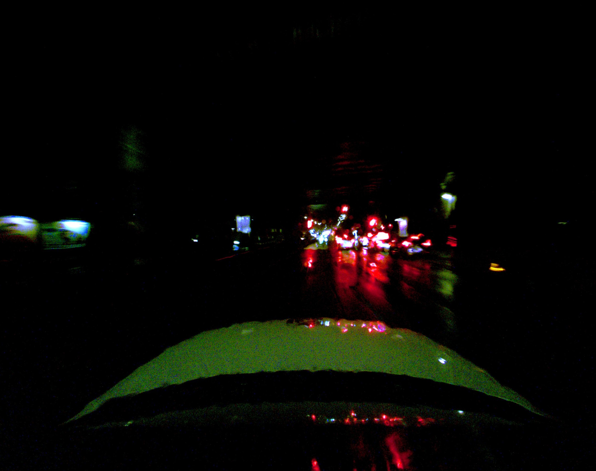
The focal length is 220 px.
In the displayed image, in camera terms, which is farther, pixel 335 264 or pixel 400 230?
pixel 400 230

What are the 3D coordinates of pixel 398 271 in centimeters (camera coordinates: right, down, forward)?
(408, 155, 948)

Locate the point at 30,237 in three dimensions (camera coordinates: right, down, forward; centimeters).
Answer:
(-2210, 28, 1814)

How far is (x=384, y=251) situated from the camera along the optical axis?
20.2 metres

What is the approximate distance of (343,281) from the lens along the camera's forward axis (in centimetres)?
747

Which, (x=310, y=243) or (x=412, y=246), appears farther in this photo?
(x=310, y=243)

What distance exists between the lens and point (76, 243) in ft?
70.3

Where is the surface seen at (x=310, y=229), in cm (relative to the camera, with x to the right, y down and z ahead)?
(159, -92, 4194)

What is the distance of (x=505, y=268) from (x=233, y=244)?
21260 millimetres

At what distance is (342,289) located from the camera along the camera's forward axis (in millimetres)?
6386

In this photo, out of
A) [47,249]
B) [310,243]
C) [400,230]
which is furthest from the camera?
[310,243]

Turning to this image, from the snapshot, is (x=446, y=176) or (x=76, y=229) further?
(x=76, y=229)

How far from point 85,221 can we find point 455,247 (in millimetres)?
30514

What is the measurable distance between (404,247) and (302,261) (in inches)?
267

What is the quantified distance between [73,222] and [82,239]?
1.80 meters

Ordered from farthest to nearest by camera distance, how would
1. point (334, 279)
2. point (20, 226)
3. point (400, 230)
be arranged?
point (400, 230) → point (20, 226) → point (334, 279)

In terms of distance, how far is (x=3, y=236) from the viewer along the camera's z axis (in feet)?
54.3

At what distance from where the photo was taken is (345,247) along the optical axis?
23.1 metres

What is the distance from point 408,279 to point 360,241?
790 inches

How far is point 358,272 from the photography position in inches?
369

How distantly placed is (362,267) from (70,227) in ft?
88.0

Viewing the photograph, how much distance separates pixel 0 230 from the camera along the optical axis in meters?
16.5

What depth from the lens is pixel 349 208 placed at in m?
31.2
